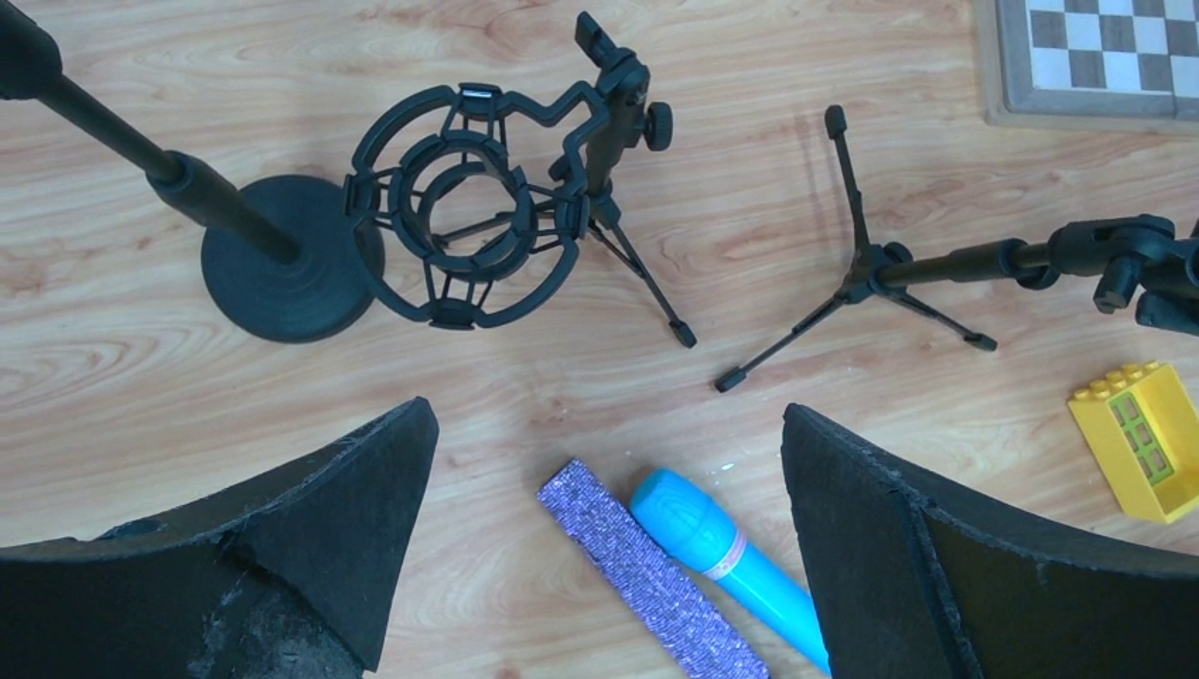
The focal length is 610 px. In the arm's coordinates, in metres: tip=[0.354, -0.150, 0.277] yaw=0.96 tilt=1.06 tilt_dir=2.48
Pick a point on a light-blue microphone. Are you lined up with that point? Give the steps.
Light-blue microphone: at (680, 515)
Spot straight below the gripper: (561, 435)
Gap right in the picture ≈ 0.072 m
Gap up in the picture ≈ -0.047 m
Picture right, in the arm's axes = (cos(yaw), sin(yaw)) = (cos(0.96), sin(0.96)) = (0.574, 0.819)
Picture up, in the arm's axes = (-sin(yaw), cos(yaw)) = (-0.819, 0.574)
Move = gap right × picture right + gap up × picture up = 0.072 × (0.574, 0.819) + (-0.047) × (-0.819, 0.574) = (0.080, 0.032) m
Goal = tip + move = (0.354, -0.150) + (0.080, 0.032) = (0.434, -0.118) m
Distance to move = √(0.080² + 0.032²) = 0.086 m
Lined up (within 0.02 m)? 0.086 ≥ 0.02, so no
